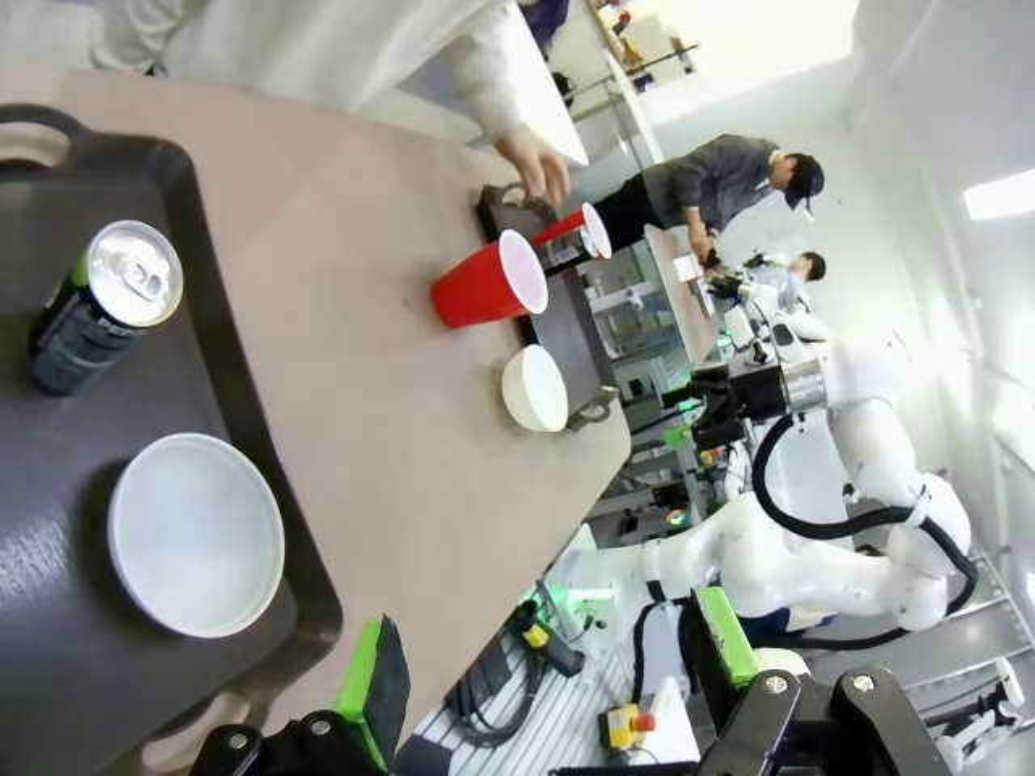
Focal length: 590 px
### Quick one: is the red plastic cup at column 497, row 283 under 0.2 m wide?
yes

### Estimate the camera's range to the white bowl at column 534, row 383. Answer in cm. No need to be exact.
76 cm

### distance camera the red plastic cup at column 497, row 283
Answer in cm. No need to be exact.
62 cm

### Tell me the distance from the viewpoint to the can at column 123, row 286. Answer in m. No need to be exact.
0.21 m

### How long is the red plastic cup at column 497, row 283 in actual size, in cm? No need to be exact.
13 cm

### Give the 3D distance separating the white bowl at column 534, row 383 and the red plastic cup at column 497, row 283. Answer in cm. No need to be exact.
18 cm

